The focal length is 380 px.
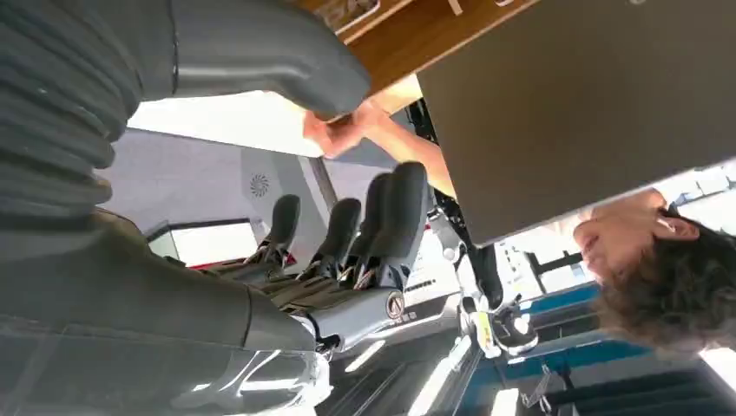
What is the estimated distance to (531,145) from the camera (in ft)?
0.82

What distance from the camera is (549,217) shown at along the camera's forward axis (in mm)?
235

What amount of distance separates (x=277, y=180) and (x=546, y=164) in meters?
1.35

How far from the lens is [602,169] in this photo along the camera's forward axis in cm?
22.5

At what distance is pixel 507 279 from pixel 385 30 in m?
1.98

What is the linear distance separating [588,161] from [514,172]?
0.04 metres

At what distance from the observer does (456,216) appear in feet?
6.83

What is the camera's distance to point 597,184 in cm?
22.5

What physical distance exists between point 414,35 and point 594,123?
127 mm

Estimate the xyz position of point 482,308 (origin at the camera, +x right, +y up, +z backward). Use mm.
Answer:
(580, -503, -1914)

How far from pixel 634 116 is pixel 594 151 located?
0.03 m

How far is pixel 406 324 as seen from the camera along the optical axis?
24.643 feet

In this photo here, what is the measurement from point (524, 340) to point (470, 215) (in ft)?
6.65

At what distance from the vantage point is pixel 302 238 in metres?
1.47

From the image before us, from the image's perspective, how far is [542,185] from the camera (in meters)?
0.24

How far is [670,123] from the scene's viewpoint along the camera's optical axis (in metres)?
0.21

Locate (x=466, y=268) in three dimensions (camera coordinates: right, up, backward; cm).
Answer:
(50.4, -29.7, -193.3)

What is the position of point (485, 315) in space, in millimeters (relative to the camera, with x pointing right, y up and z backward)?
(618, -552, -1978)
